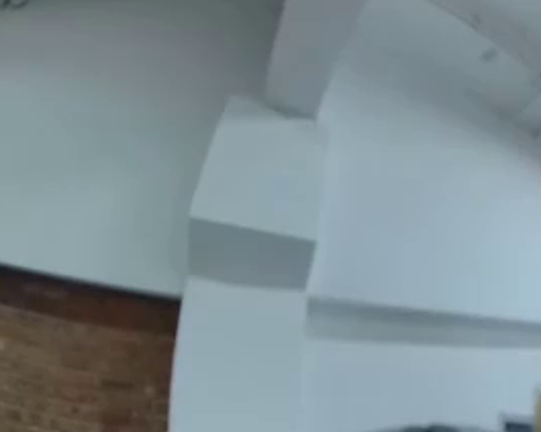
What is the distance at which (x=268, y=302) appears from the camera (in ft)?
3.440

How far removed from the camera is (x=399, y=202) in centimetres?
131.5

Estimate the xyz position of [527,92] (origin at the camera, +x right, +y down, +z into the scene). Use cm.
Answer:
(162.4, -96.8, 158.7)

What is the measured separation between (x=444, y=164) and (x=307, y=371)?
1247 millimetres

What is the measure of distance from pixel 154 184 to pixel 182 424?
0.823 meters

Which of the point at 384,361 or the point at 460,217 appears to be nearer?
the point at 384,361

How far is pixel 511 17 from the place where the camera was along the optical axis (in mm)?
1367

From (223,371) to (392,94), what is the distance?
1584 millimetres

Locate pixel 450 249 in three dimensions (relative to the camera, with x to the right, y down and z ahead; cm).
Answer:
(80.3, 13.8, 124.4)

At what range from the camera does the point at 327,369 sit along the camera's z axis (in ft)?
3.436

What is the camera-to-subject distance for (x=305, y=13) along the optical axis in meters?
0.876

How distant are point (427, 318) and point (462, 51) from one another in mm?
1671

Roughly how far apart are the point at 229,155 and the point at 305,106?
0.340 meters

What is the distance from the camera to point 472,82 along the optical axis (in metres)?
1.742

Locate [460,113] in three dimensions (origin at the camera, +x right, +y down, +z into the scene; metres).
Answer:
(1.122, -0.717, 1.695)

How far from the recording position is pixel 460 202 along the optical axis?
137.4cm

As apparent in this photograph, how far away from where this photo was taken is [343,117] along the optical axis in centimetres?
149.6

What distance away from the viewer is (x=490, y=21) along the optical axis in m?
1.457

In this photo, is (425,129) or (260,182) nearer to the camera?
(260,182)

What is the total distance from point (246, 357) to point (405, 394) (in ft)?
2.087

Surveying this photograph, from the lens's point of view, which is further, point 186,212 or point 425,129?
point 425,129
